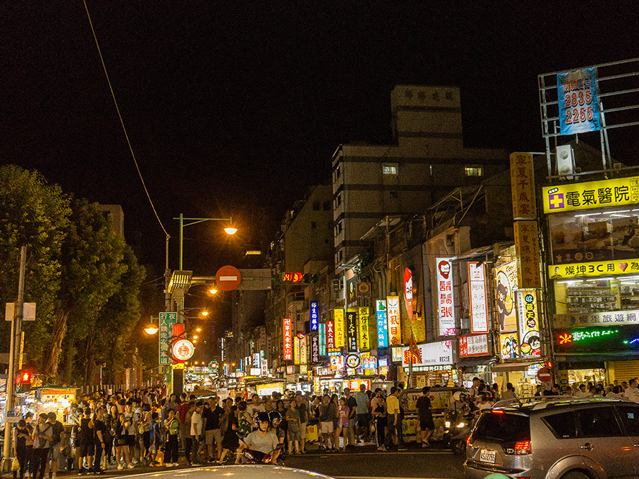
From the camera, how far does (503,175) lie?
38.8 m

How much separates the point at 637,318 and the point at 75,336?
2610cm

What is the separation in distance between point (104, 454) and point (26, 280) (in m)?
11.2

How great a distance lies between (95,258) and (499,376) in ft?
64.2

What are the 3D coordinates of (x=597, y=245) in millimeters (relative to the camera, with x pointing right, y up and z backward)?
(11462, -267, -28871)

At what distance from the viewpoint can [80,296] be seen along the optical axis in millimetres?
33901

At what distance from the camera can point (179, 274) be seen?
836 inches

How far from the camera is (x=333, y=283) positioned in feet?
196

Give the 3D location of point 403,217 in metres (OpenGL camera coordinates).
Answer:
(5.35, 1.43, -45.15)

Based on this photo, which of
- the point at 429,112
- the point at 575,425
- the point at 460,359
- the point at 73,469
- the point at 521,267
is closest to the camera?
the point at 575,425

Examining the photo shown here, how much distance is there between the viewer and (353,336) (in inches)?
1924

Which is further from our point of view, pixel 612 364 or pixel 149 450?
pixel 612 364

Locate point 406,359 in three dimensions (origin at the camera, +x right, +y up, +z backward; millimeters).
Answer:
(4934, -6760, -39906)

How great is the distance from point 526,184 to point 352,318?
73.0 feet

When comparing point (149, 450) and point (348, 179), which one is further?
point (348, 179)

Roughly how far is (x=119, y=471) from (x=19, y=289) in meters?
7.34

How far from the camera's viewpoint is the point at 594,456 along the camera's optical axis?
9.92m

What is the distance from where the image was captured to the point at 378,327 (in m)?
42.1

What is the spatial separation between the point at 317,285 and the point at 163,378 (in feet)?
120

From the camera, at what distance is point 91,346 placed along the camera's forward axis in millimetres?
43605

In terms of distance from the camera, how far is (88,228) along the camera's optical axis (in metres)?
33.5

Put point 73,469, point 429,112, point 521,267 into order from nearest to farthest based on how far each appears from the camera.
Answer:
point 73,469, point 521,267, point 429,112

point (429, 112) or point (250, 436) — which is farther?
point (429, 112)
